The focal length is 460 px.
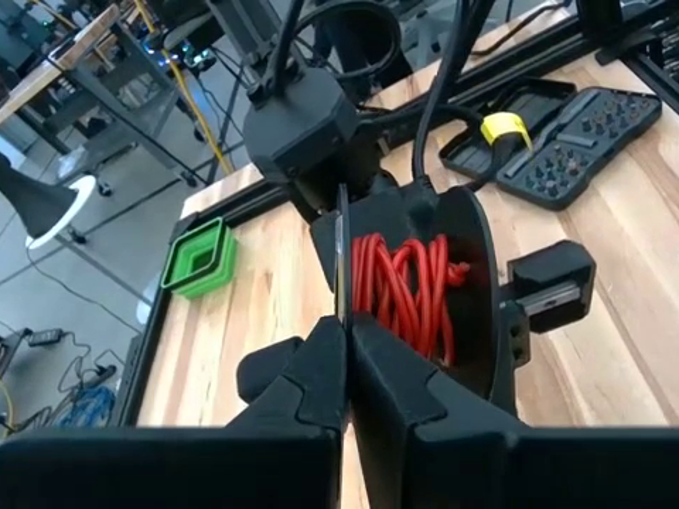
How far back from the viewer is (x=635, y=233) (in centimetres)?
43.8

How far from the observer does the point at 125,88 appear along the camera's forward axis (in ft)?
11.100

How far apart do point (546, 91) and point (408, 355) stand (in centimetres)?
63.2

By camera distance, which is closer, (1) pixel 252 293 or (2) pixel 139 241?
(1) pixel 252 293

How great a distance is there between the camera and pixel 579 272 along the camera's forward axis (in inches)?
8.38

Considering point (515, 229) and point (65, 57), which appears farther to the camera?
point (65, 57)

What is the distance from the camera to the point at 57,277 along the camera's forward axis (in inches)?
134.52

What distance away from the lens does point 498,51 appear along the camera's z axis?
28.87 inches

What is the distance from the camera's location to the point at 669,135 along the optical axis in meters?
0.487

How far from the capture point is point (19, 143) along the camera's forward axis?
13.276 feet

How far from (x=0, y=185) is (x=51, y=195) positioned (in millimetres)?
189

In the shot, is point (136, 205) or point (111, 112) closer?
point (111, 112)

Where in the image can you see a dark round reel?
(471, 313)

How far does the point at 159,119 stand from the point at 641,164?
334.4 centimetres

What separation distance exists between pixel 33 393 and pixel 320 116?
118.15 inches

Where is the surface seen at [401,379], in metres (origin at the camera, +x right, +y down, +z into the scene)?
(0.010, 0.020, 0.073)

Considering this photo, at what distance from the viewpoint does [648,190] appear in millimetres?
461

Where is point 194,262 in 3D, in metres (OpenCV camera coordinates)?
(-0.255, 0.014, 0.786)
